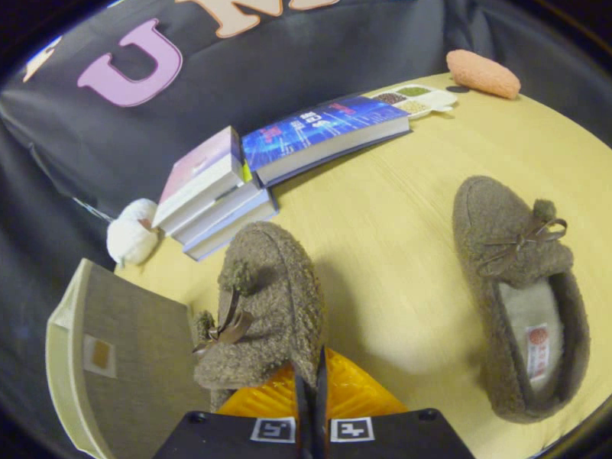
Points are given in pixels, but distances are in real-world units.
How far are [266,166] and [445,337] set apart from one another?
315 mm

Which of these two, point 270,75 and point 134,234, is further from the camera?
point 270,75

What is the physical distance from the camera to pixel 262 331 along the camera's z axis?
12.0 cm

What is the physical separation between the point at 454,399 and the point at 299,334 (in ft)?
0.483

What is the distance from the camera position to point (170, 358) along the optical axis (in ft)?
0.681

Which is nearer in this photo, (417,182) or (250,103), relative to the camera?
(417,182)

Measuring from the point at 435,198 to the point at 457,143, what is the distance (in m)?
0.131

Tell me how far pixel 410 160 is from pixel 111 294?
40.6 cm

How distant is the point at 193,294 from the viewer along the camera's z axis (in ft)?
1.125

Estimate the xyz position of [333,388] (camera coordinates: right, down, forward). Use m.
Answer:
(0.012, 0.079, 0.088)

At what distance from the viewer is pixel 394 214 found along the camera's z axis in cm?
26.6

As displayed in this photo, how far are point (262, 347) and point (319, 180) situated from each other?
0.300 m

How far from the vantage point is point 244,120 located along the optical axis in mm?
648

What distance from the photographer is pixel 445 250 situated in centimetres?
21.1

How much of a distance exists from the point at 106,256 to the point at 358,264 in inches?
34.08

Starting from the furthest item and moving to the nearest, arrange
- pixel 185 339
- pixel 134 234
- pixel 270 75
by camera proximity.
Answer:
pixel 270 75 > pixel 134 234 > pixel 185 339

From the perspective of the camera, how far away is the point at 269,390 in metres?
0.087

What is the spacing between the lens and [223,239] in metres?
0.374

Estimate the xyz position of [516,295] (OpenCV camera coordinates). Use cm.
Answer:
(13.1, 4.2, 11.0)

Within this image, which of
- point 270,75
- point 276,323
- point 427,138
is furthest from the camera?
point 270,75

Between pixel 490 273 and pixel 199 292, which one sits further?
pixel 199 292

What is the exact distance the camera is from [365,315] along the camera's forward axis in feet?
0.685

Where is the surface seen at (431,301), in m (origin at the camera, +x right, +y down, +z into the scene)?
(0.108, 0.068, 0.188)
